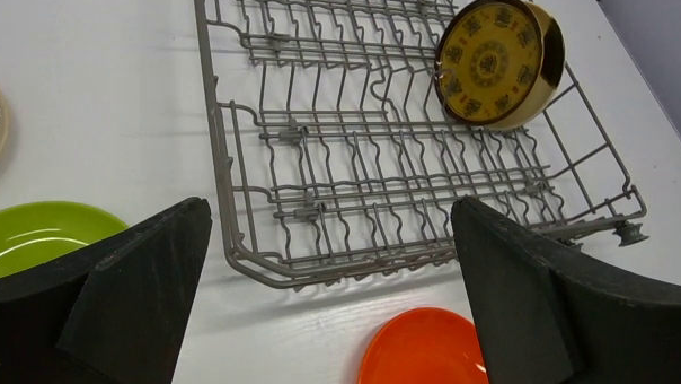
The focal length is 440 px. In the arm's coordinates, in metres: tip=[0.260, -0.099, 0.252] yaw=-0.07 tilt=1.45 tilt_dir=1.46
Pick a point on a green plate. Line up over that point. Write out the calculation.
Green plate: at (25, 236)
Spot straight below the gripper: (236, 329)
Offset right in the image ≈ -0.161 m
Offset up in the image ≈ 0.053 m
Image right, in the arm's axes = (cos(yaw), sin(yaw)) = (cos(-0.07), sin(-0.07)) = (0.998, -0.070)
Image up, in the arm's axes = (-sin(yaw), cos(yaw)) = (0.070, 0.998)
Move = offset right × image right + offset up × image up = -0.161 × (0.998, -0.070) + 0.053 × (0.070, 0.998) = (-0.157, 0.064) m
Target = tip + move = (0.260, -0.099) + (-0.157, 0.064) = (0.103, -0.035) m
Distance to move = √((-0.157)² + 0.064²) = 0.170 m
Lined up before moving (within 0.02 m)? 0.170 ≥ 0.02, so no
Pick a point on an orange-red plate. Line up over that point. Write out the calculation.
Orange-red plate: at (421, 369)
Spot straight below the gripper: (236, 329)
Offset right in the image ≈ 0.160 m
Offset up in the image ≈ -0.024 m
Image right, in the arm's axes = (cos(yaw), sin(yaw)) = (cos(-0.07), sin(-0.07)) = (0.998, -0.070)
Image up, in the arm's axes = (-sin(yaw), cos(yaw)) = (0.070, 0.998)
Move = offset right × image right + offset up × image up = 0.160 × (0.998, -0.070) + (-0.024) × (0.070, 0.998) = (0.158, -0.035) m
Target = tip + move = (0.260, -0.099) + (0.158, -0.035) = (0.418, -0.134) m
Distance to move = √(0.158² + (-0.035)²) = 0.162 m
Lined up before moving (within 0.02 m)? 0.162 ≥ 0.02, so no
